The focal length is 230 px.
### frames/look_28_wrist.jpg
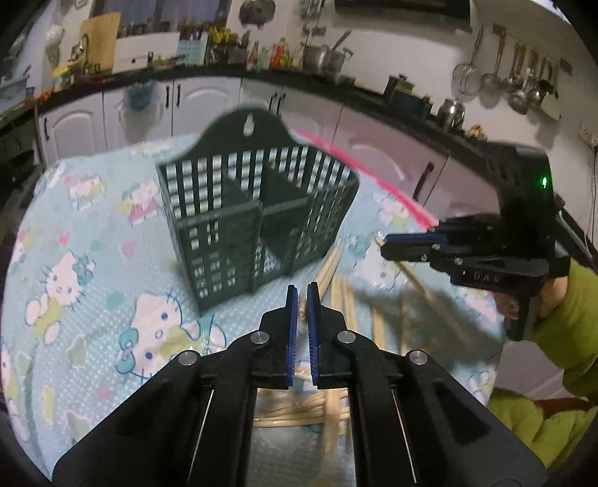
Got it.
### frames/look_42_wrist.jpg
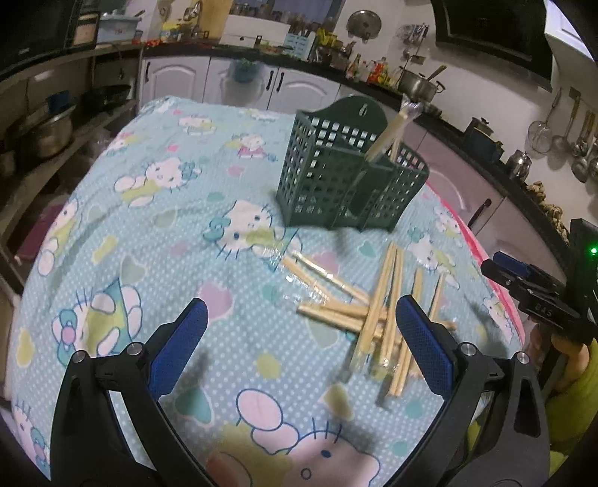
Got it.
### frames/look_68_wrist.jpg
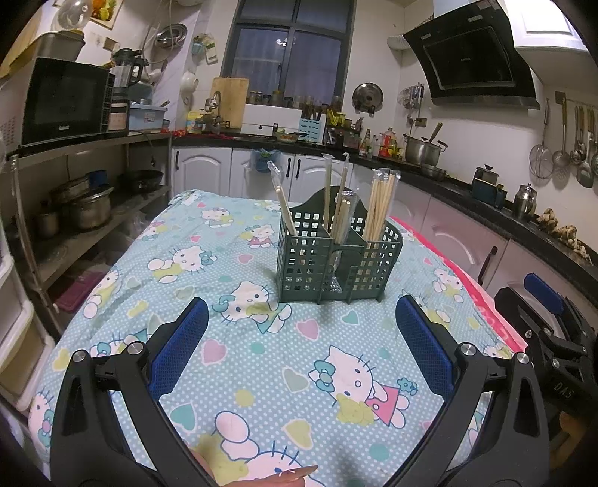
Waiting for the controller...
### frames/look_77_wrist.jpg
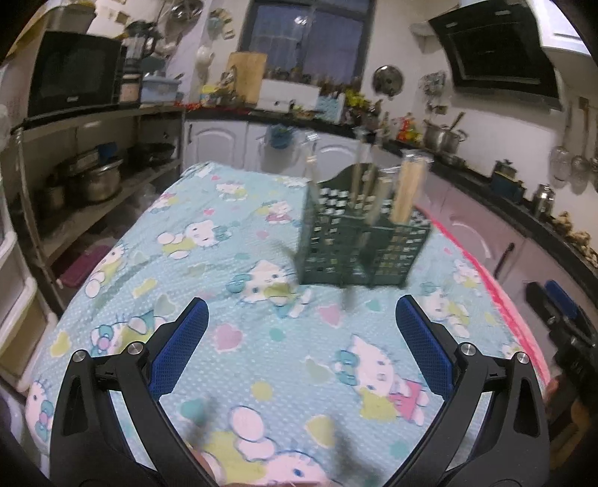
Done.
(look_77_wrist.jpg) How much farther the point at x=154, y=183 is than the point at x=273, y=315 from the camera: 97.2 cm.
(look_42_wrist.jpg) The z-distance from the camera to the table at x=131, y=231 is 19.2 cm.
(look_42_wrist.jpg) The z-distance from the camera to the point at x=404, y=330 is 10.0 cm.
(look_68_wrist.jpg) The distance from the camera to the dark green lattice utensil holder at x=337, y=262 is 32.2 cm.
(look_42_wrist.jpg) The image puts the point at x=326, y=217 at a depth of 28.1 cm.
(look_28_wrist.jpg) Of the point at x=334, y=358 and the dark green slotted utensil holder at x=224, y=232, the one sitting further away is the dark green slotted utensil holder at x=224, y=232.
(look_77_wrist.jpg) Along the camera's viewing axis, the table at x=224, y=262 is 31.5 cm out.
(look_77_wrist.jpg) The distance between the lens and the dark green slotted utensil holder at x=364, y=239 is 28.6 cm.
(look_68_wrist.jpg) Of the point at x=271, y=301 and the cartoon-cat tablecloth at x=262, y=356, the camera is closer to the cartoon-cat tablecloth at x=262, y=356.
